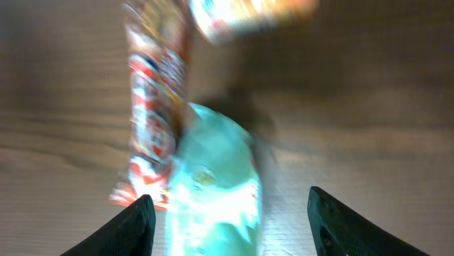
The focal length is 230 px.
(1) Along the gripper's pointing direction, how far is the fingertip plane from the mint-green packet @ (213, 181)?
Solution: 3.7 centimetres
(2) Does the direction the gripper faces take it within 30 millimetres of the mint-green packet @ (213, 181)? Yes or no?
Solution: yes
